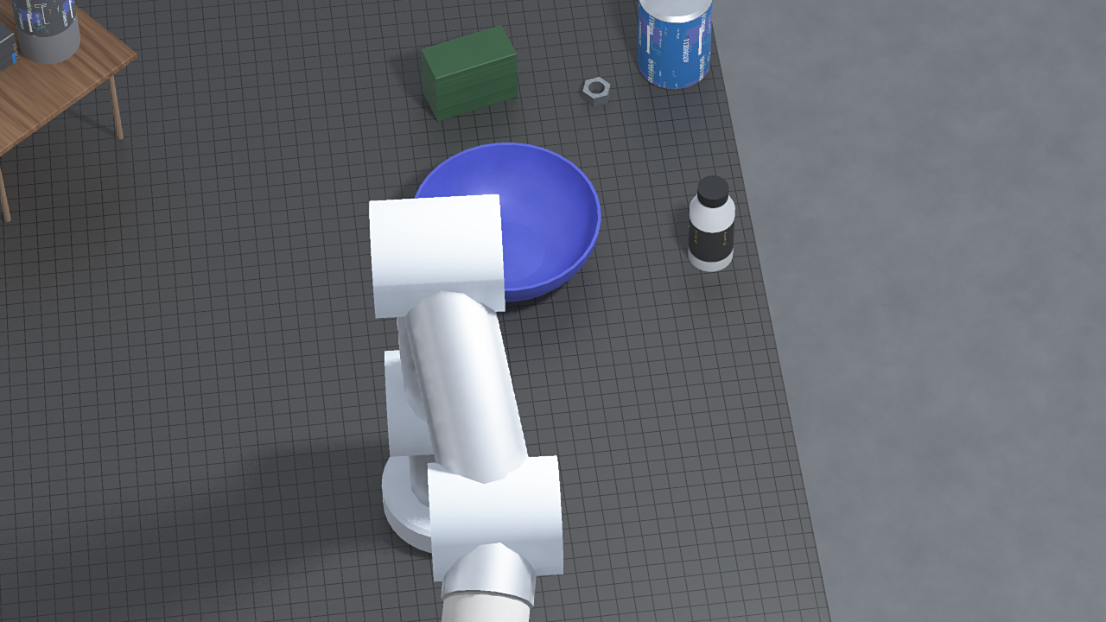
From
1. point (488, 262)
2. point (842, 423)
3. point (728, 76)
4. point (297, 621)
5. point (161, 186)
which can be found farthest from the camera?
point (728, 76)

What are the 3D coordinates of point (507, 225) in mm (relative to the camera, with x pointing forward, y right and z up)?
(3621, -45, 84)

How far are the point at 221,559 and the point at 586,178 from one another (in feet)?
1.741

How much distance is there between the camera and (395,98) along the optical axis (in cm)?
372.8

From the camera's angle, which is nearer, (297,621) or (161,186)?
(297,621)

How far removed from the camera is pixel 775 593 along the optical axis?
3.363 meters

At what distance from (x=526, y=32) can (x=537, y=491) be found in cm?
96.2

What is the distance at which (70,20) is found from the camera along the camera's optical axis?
11.664 feet

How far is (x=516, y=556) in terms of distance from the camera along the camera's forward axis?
2920 millimetres

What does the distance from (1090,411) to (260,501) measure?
1.215 metres

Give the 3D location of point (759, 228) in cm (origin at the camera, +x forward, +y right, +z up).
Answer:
(441.5, 24.9, 10.0)

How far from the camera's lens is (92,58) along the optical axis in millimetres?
3587

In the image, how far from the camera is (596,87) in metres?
3.729

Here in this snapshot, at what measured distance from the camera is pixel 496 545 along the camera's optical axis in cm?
291.7

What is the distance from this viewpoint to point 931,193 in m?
4.446

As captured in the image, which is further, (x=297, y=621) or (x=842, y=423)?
(x=842, y=423)

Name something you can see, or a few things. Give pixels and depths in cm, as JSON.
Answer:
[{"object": "can", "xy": [674, 41], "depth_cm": 366.8}, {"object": "bottle", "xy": [711, 225], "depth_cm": 353.2}]

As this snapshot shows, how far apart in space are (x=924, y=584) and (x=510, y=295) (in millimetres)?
818
